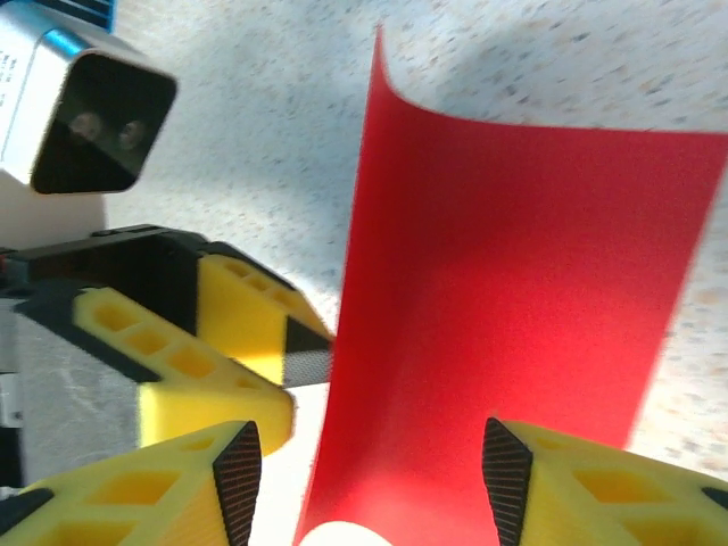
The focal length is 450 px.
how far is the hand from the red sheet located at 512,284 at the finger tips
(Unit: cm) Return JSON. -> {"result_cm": 9.5}
